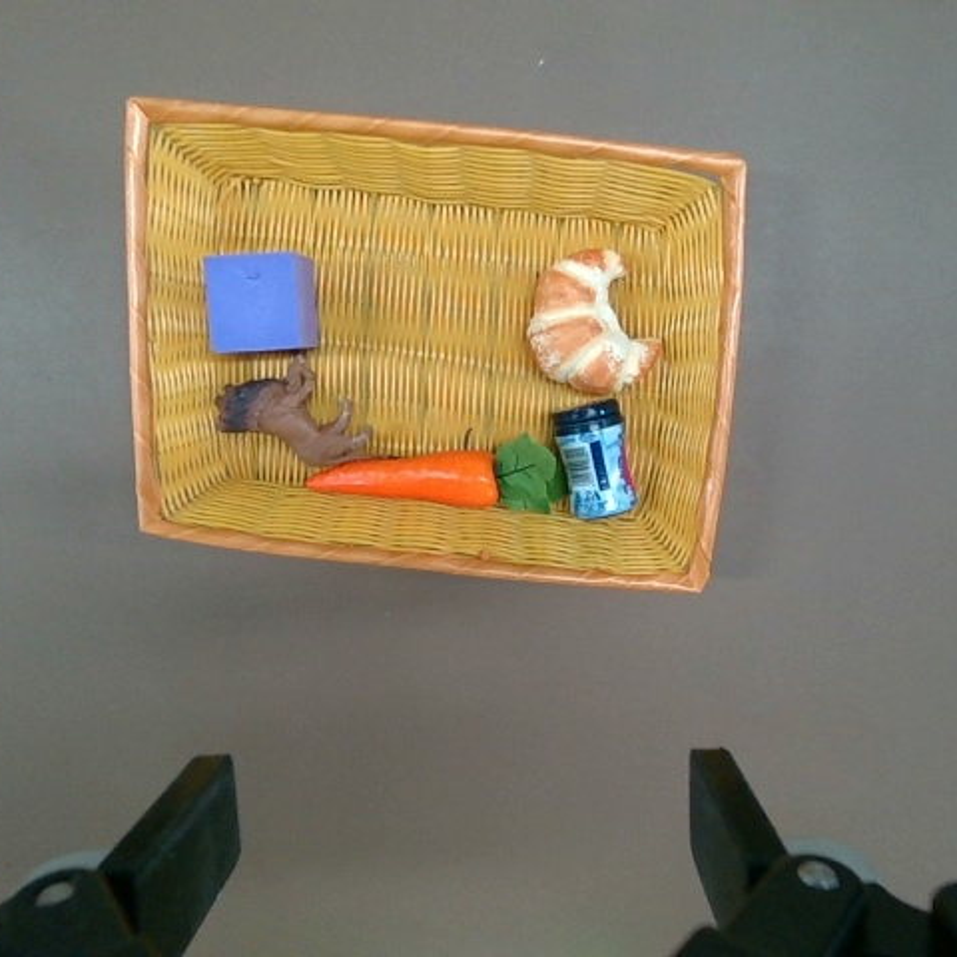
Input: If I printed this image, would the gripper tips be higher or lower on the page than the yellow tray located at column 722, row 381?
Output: lower
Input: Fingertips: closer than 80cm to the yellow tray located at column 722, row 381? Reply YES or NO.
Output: YES
